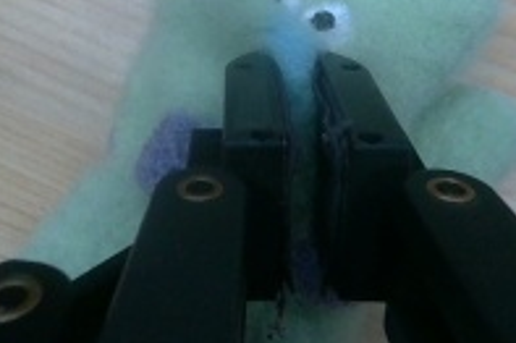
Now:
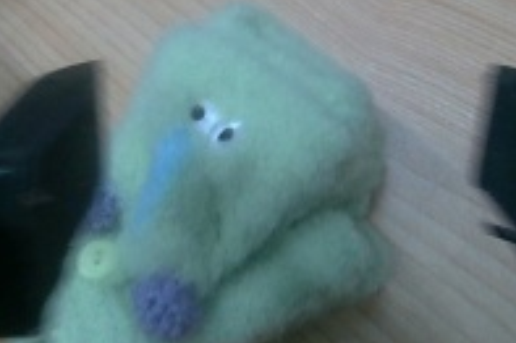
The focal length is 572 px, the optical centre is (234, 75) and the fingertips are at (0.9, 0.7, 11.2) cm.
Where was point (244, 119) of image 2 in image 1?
out of view
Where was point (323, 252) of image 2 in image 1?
[470, 134]
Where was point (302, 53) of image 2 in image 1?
out of view
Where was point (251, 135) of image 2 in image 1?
[364, 17]
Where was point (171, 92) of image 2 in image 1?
out of view
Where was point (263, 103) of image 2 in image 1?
out of view
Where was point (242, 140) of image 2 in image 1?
[352, 25]
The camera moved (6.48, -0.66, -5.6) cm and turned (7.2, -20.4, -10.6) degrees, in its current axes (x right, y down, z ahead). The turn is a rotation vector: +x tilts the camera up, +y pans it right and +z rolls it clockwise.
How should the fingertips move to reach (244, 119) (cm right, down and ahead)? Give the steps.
In image 1: out of view, so can't triangulate
Depth ≈ 14.8 cm
Right of the camera = (x - centre x) * depth / focal length = (244 - 234) * 14.8 / 572 = 0.3 cm
Down from the camera = (y - centre y) * depth / focal length = (119 - 75) * 14.8 / 572 = 1.1 cm
Offset = (right, down, depth) - fingertips = (0.3, 1.1, 14.8) - (0.9, 0.7, 11.2) = (-0.6, 0.4, 3.6) cm
Between the fingers? no
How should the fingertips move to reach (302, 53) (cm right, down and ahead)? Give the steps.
In image 1: out of view, so can't triangulate
Depth ≈ 16.2 cm
Right of the camera = (x - centre x) * depth / focal length = (302 - 234) * 16.2 / 572 = 1.9 cm
Down from the camera = (y - centre y) * depth / focal length = (53 - 75) * 16.2 / 572 = -0.6 cm
Offset = (right, down, depth) - fingertips = (1.9, -0.6, 16.2) - (0.9, 0.7, 11.2) = (1.0, -1.3, 5.0) cm
Between the fingers? no
